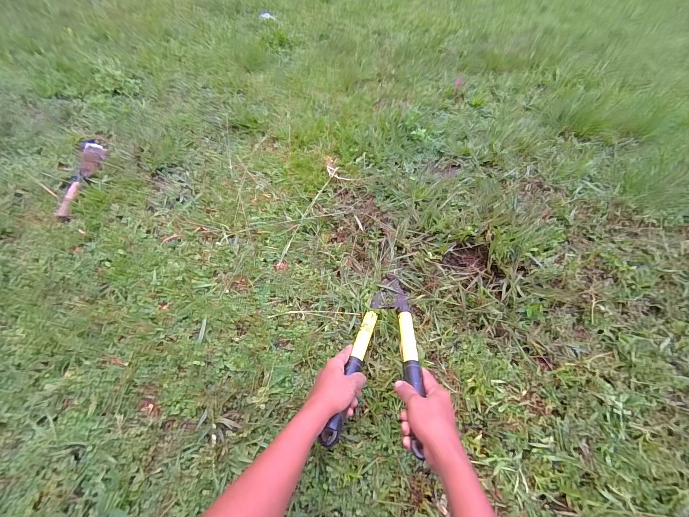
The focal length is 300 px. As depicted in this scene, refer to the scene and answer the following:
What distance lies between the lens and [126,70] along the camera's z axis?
1.10 m

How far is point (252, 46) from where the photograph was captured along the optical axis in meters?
1.32

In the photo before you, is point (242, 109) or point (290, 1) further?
point (290, 1)

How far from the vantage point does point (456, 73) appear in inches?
50.09

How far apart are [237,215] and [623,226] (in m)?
0.92

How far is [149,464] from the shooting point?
17.03 inches

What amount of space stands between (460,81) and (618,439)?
49.14 inches

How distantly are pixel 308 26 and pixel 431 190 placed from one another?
1369 millimetres

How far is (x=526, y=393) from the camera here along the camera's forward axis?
0.53m

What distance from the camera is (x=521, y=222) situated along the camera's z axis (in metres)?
0.70

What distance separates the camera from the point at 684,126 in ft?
3.35

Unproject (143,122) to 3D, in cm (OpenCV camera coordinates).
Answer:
(-64.1, -43.3, 96.5)

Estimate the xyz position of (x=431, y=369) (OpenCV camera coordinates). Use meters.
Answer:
(0.158, 0.202, 0.551)

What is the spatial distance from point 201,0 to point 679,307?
2.48 metres

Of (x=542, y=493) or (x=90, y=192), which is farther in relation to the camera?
(x=90, y=192)

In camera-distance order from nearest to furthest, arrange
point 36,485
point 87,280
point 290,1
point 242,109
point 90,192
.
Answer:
1. point 36,485
2. point 87,280
3. point 90,192
4. point 242,109
5. point 290,1

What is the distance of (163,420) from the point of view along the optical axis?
469 mm

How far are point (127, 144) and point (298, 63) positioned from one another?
768 mm

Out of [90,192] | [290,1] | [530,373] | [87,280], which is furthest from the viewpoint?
[290,1]

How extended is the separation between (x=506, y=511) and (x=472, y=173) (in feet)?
2.42

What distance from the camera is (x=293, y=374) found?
530 mm

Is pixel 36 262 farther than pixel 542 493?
Yes

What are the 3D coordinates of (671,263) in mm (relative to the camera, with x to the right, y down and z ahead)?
(713, 11, 658)
